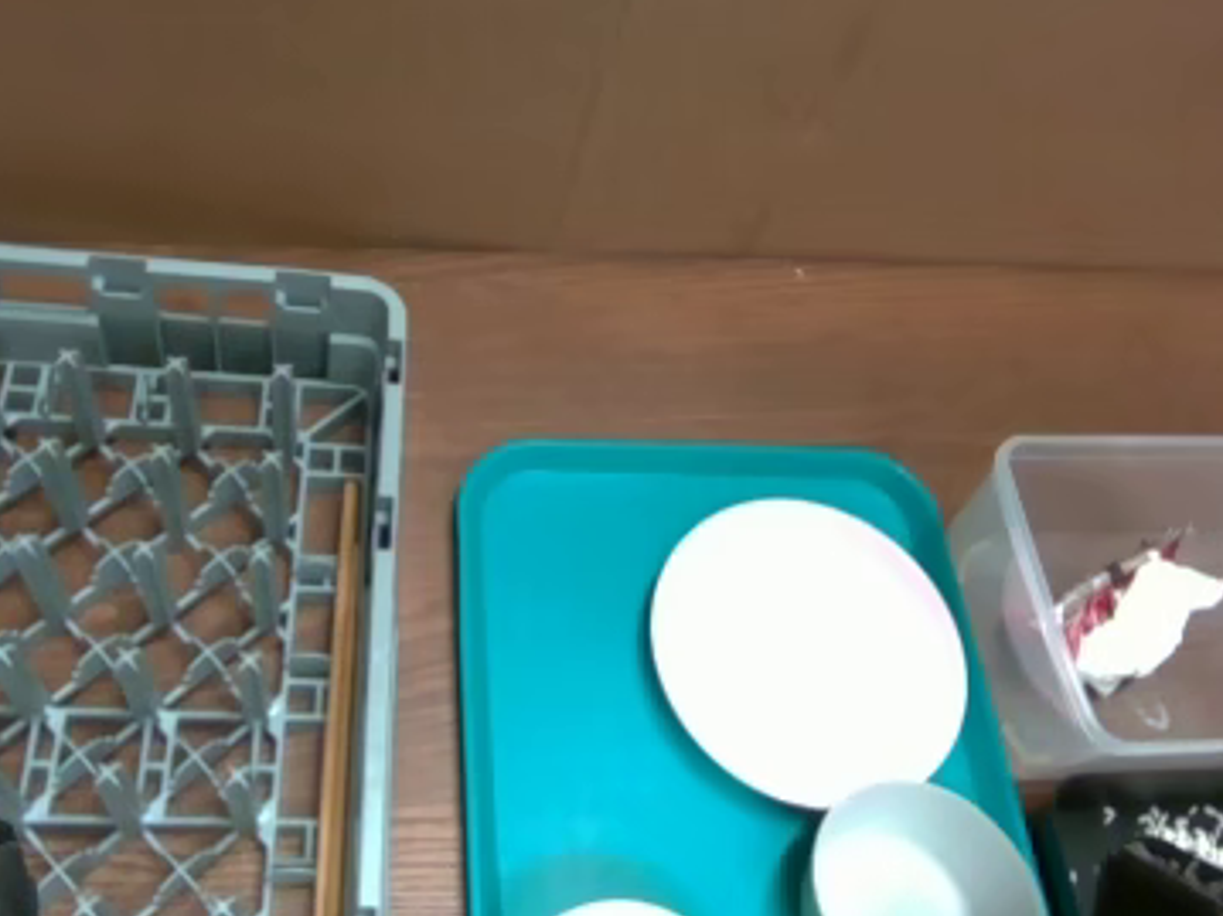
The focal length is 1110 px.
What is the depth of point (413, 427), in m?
0.67
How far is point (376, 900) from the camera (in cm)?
43.7
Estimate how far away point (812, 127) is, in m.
0.69
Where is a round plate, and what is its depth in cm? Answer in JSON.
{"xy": [809, 641], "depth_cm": 63.8}
